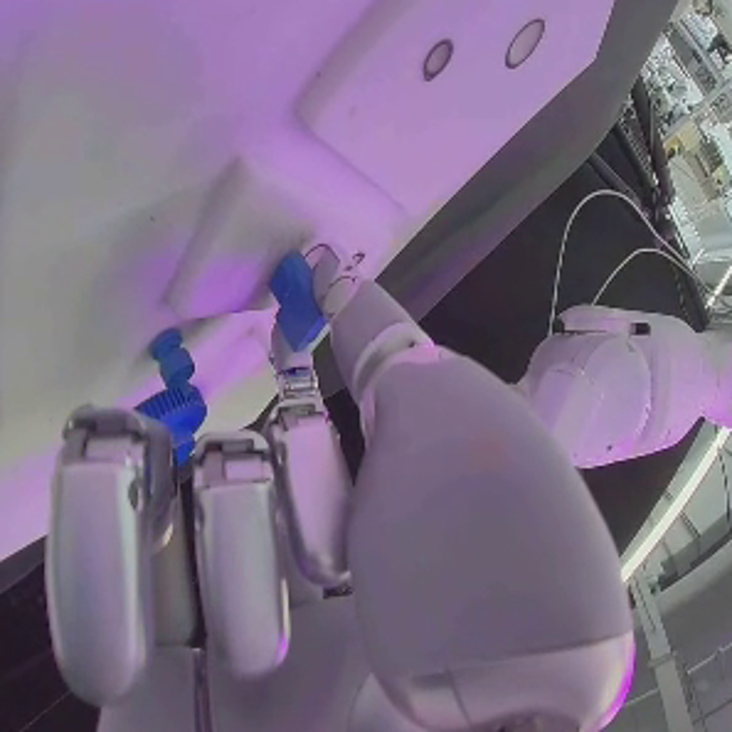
Do you think point (x=476, y=191) or point (x=314, y=208) is closer to the camera?
Point (x=314, y=208)
Please tell me the depth of point (x=656, y=536) as seen from the camera.
62.7 inches
what is distance of point (x=531, y=158) to the camera
10.5 inches
What depth does the camera see point (x=208, y=390) at?
7.6 inches
Is the distance from the camera to point (x=257, y=227) greater than the distance to point (x=590, y=134)? True or false?
False
what is distance between point (x=656, y=536) and point (x=208, y=390)
104.6 inches
